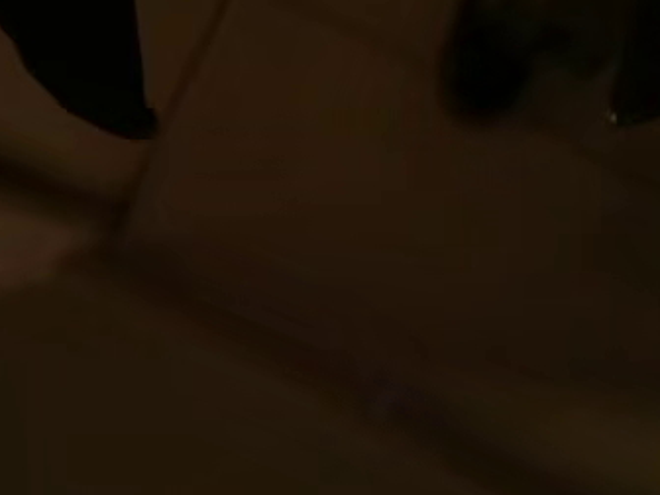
### Would the spot at (627,93) be farther from the viewpoint than the spot at (319,50)? Write 1 for yes and 0 for no.
0

### How much distance separates the camera from the spot at (486,132) in centimeters?
58.5 cm

### Please tell me the depth of the spot at (380,14) as seen from the camera. (in centimeters)
58.1 cm

### What's the length of the vector from the spot at (495,167) to the spot at (319,50) in centimeters?
16.2 cm

### depth of the spot at (362,36)
(in centimeters)
58.7 cm

### At what distance from the camera does the spot at (495,167) appear in centimeters?
58.9 cm

### From where this photo was taken, how far away is the spot at (332,12) in centimeters?
58.7 cm

